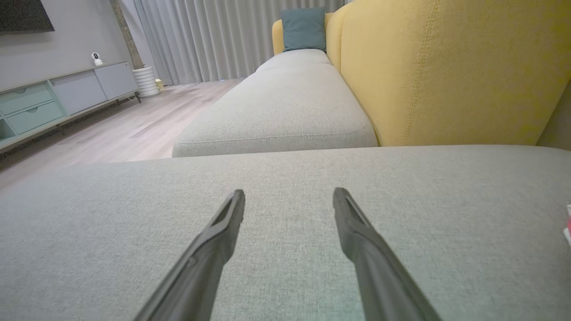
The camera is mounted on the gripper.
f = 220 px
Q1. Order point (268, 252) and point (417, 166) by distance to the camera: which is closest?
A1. Point (268, 252)

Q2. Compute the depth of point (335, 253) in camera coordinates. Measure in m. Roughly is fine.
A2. Approx. 0.19 meters

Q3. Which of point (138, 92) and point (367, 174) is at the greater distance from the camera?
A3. Point (138, 92)

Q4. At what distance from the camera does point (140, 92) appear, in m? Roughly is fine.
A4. Approx. 2.93 meters

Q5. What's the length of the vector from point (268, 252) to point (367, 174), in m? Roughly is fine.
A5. Approx. 0.17 meters

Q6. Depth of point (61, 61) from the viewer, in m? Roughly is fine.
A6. Approx. 2.11 meters

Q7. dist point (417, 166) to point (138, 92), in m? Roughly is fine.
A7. Approx. 3.56 meters

